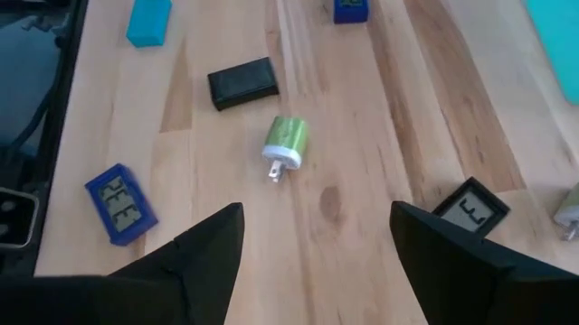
the green-and-white plug max extent: 5.3 centimeters
object width the green-and-white plug: 3.1 centimeters
further back: the black block or the green-and-white plug: the black block
